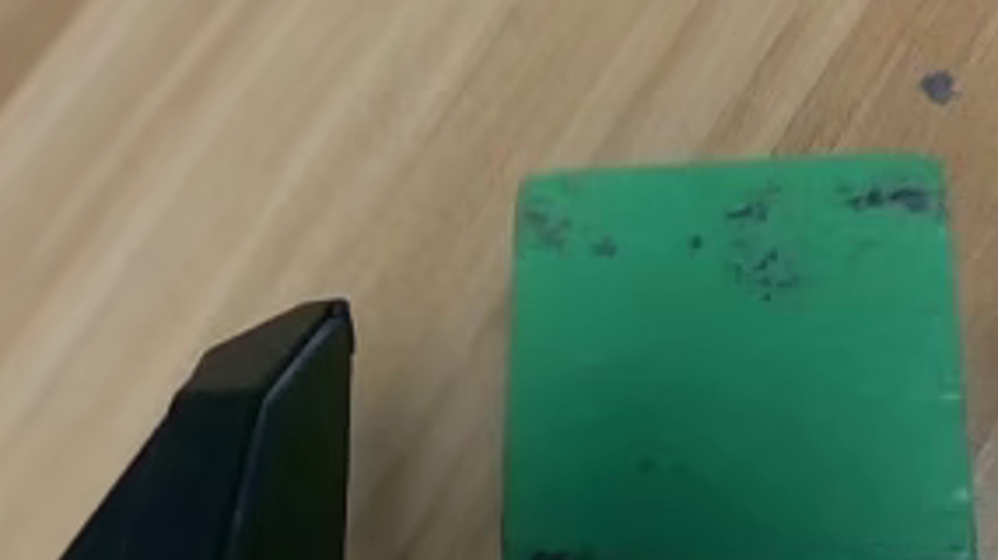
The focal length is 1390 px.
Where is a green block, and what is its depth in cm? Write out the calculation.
Pixel: (733, 414)
Opposite edges: (510, 405), (961, 398)
Size in pixels = √((961 - 510)² + (405 - 398)²) = 451 px
Physical size ≈ 3.8 cm
Depth = focal length × physical size / size in pixels = 1390 × 3.8 / 451 = 11.7 cm
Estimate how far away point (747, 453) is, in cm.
11.6
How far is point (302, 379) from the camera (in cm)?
10.6
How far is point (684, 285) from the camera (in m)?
0.123
